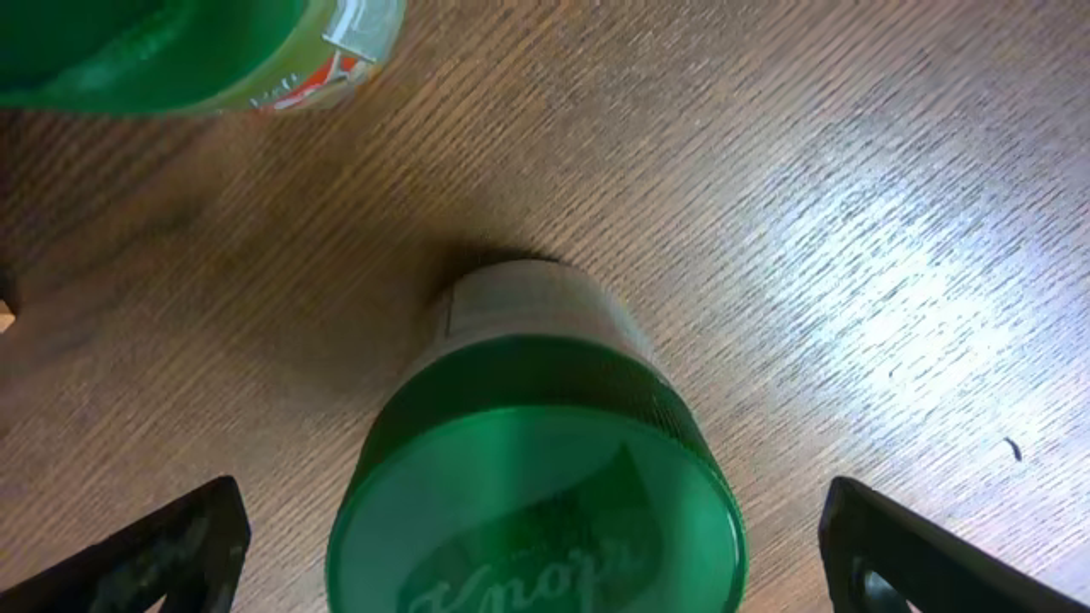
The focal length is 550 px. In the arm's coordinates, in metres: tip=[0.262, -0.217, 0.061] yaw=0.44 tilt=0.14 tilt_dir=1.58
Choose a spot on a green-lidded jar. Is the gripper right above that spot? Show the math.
Green-lidded jar: pixel (537, 494)
Going straight down, the gripper lands at: (538, 507)
Gap right in the image ≈ -0.001 m
Gap up in the image ≈ 0.013 m
Image right, in the arm's axes = (cos(yaw), sin(yaw)) = (cos(0.44), sin(0.44)) = (0.905, 0.426)
Image up, in the arm's axes = (-sin(yaw), cos(yaw)) = (-0.426, 0.905)
Move = gap right * image right + gap up * image up = -0.001 * (0.905, 0.426) + 0.013 * (-0.426, 0.905) = (-0.006, 0.011) m
Goal = tip + move = (0.262, -0.217) + (-0.006, 0.011) = (0.256, -0.206) m
Length of the move = sqrt((-0.006)^2 + 0.011^2) = 0.013 m
Lined up (within 0.02 m)? 0.013 < 0.02, so yes
